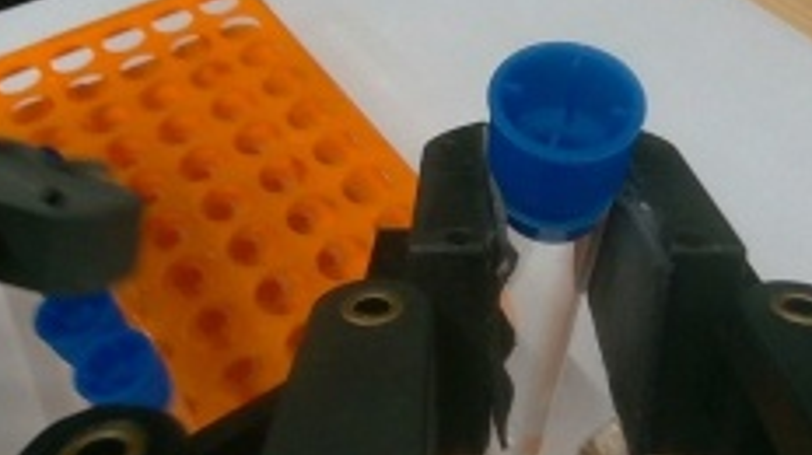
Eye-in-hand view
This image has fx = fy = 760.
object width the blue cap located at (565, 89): 12 mm
